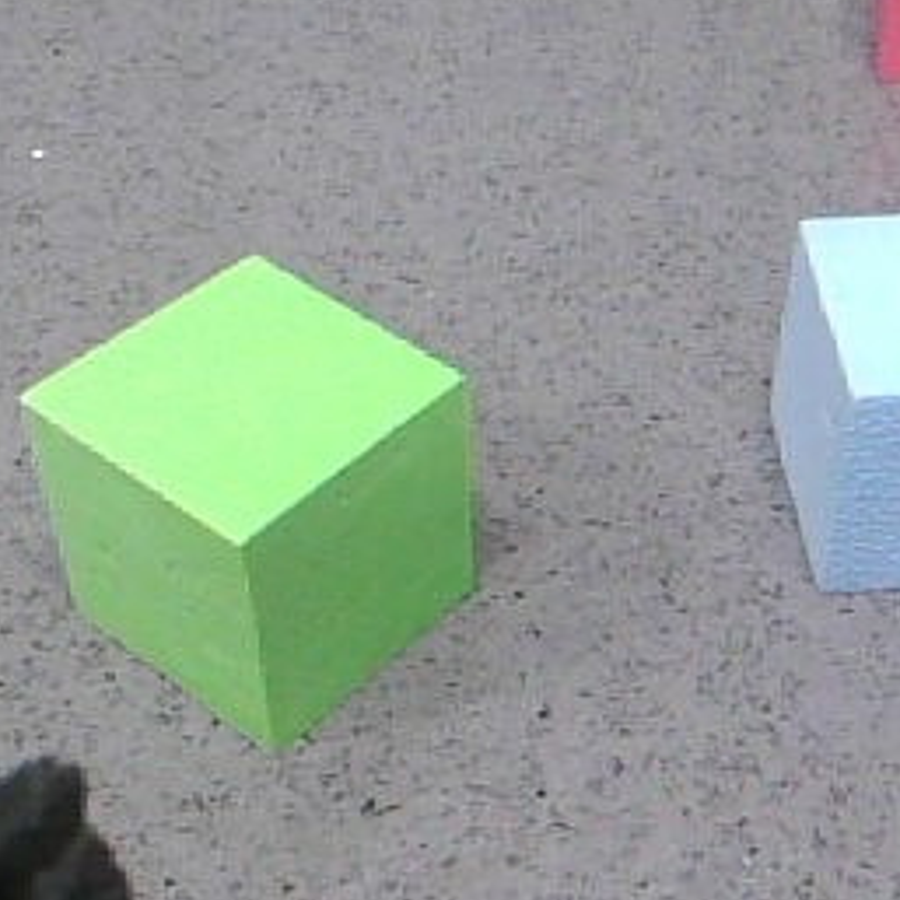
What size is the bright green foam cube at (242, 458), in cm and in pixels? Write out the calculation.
Physical span ≈ 8.4 cm
Endpoints: (131, 326), (402, 647)
Span in the image = sqrt((402 - 131)^2 + (647 - 326)^2) = 420 px
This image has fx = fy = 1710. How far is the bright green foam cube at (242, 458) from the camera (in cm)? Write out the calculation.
Distance from the camera = focal length * physical span / span in the image = 1710 * 8.4 / 420 = 34.2 cm
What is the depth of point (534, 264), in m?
0.459
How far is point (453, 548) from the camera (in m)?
0.359
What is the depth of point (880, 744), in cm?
35.2
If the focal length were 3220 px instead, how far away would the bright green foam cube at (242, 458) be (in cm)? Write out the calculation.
Distance from the camera = focal length * physical span / span in the image = 3220 * 8.4 / 420 = 64.4 cm
